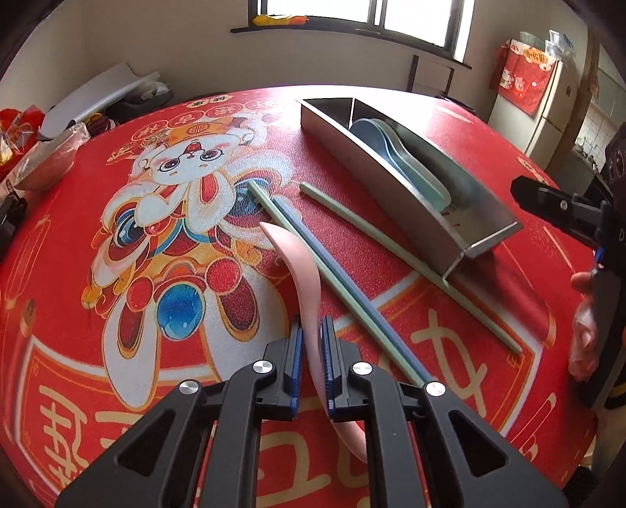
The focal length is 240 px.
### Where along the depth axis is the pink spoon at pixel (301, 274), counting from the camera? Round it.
Roughly 13cm

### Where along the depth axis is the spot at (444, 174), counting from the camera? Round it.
Roughly 20cm

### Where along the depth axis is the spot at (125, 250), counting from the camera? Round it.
Roughly 16cm

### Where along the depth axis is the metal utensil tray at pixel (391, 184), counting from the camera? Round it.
Roughly 17cm

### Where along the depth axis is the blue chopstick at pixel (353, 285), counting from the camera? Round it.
Roughly 14cm

